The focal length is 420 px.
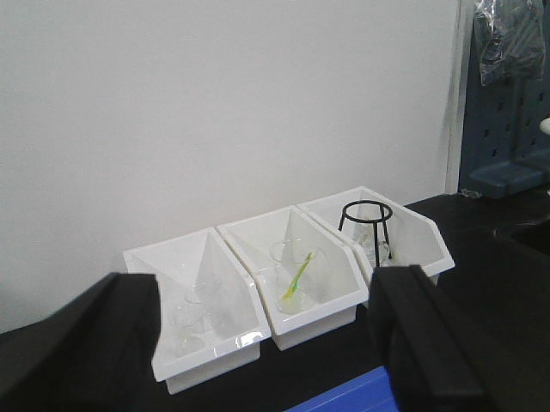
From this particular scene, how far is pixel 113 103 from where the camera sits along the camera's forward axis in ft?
2.19

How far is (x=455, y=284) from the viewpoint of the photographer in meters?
0.72

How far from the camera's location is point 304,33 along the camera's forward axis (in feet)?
2.49

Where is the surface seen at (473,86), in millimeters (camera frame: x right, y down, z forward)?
(449, -223, 929)

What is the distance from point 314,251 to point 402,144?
380 millimetres

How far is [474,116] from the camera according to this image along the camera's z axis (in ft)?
3.15

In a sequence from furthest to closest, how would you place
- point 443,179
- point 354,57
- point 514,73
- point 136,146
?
point 443,179 > point 514,73 > point 354,57 > point 136,146

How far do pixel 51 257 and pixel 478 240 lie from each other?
776mm

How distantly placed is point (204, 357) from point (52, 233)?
0.34 m

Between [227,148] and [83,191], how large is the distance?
0.25 m

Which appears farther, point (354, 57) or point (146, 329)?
point (354, 57)

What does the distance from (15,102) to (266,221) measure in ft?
1.43

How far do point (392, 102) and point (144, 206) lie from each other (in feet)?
1.77

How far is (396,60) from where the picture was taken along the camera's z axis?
0.86 meters

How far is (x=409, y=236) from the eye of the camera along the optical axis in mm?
736

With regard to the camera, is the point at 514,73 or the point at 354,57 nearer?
the point at 354,57

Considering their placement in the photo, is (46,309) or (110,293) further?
(46,309)

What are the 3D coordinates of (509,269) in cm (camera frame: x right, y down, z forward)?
(42.0, 14.1, 74.2)

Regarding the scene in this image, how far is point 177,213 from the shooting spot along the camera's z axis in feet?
2.53

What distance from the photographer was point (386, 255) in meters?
0.76

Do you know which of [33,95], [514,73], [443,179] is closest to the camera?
[33,95]

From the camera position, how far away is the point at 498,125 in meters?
1.00

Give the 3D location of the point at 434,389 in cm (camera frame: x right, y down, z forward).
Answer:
(2.9, 3.4, 7.4)
